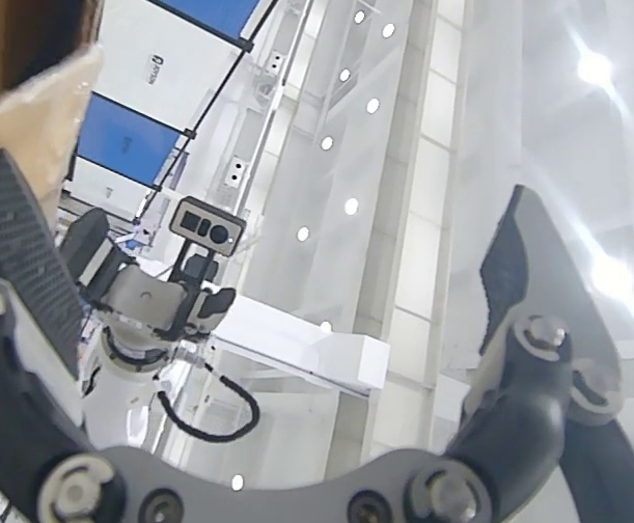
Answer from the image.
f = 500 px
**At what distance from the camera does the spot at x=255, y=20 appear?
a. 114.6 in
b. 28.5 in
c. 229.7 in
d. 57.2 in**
a

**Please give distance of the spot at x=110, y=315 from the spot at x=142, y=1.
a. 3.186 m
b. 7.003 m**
a

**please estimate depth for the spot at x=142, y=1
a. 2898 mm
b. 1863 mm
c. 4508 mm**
a

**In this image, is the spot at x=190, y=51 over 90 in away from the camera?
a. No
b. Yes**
b

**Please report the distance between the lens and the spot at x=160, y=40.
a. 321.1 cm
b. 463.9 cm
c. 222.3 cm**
a

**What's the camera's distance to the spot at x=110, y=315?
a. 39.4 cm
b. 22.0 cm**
a

